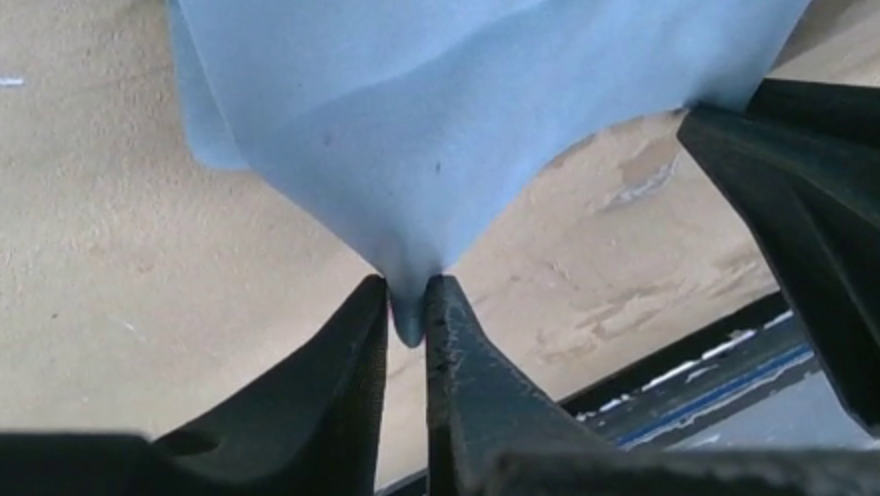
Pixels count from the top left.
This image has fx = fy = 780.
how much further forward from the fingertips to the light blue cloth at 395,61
2.6 centimeters

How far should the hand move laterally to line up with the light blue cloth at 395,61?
left by 0.2 centimeters

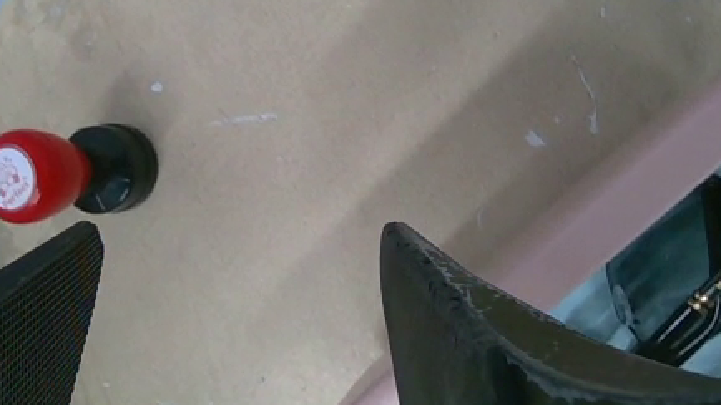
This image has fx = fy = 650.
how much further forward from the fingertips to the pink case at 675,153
2.1 centimeters

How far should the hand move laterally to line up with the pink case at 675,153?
right by 10.8 centimeters

